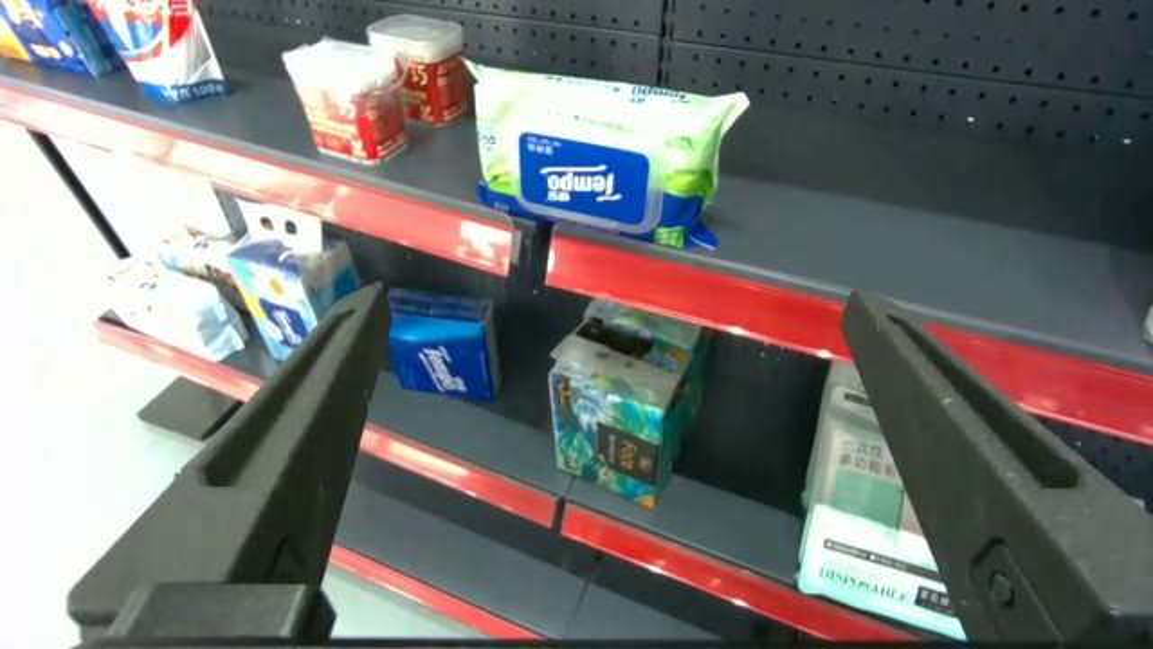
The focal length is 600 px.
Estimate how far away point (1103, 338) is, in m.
0.362
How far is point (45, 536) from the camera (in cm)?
108.8
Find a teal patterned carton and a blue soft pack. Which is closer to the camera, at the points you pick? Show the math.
Teal patterned carton: pixel (622, 406), depth ≈ 59.3 cm
Blue soft pack: pixel (442, 343), depth ≈ 72.8 cm
Comparison: 59.3 < 72.8
Closer: teal patterned carton
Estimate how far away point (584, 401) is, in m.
0.613
